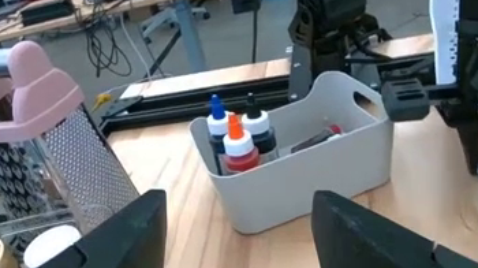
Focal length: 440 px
Hit the grater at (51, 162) from its left side, as seen in the image: would it move toward the picture's middle? Return JSON. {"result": "yes"}
The grater sits toward which compass direction, west or east, if this photo was taken with the camera level and looking south? Return JSON. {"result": "east"}
